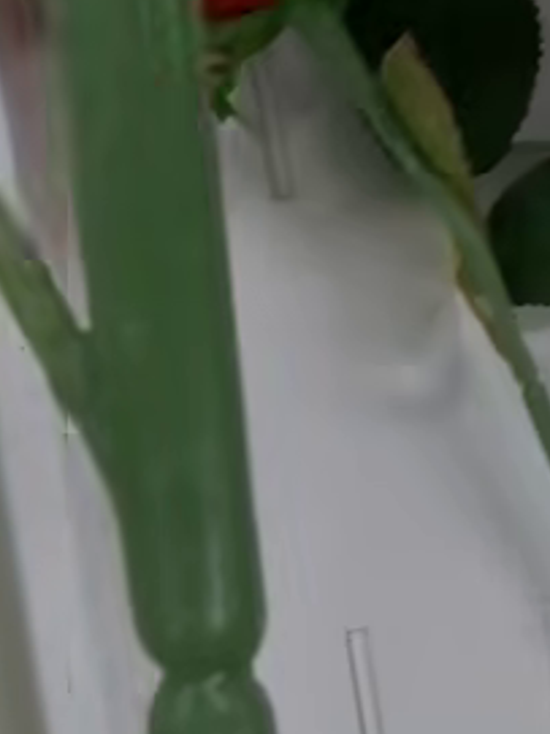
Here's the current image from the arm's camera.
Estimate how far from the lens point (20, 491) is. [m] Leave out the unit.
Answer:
0.221
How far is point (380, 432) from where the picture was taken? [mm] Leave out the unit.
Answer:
255
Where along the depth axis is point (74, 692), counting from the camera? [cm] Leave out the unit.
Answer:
21.6
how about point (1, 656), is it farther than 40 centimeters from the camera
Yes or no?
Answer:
No
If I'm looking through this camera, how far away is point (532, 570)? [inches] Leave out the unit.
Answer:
9.9
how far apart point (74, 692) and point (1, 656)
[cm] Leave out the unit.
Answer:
4.6
